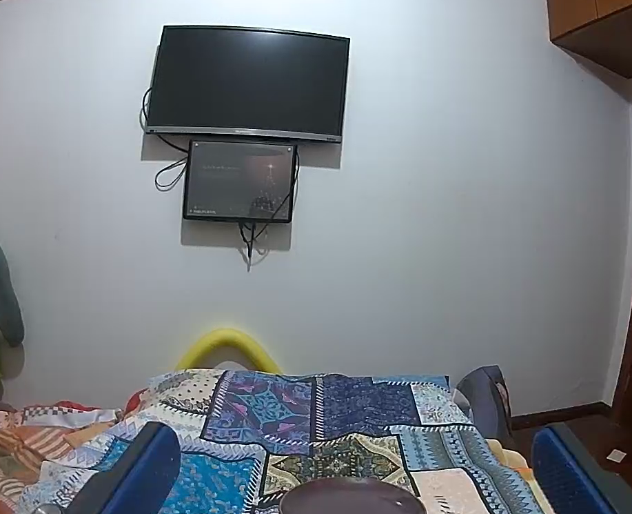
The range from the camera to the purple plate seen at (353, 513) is 0.5 m.
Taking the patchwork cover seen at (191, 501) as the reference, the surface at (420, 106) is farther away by 1.2 m.
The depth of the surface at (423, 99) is 1.6 m.
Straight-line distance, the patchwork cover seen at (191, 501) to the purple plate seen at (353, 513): 0.2 m.
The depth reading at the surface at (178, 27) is 1.4 m.
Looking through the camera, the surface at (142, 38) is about 1.4 m away.
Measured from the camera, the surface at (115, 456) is 0.6 m away.
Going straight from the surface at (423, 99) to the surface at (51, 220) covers 1.6 m.
